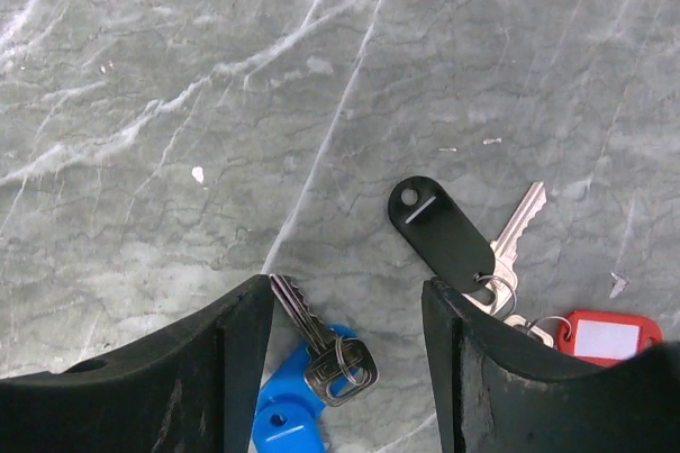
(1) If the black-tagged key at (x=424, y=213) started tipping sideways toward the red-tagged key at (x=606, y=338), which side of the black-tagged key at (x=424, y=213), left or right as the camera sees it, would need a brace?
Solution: right
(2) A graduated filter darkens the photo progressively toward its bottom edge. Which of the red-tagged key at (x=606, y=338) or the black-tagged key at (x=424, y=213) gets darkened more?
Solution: the red-tagged key
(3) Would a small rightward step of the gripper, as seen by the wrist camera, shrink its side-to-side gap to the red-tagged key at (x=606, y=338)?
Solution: yes
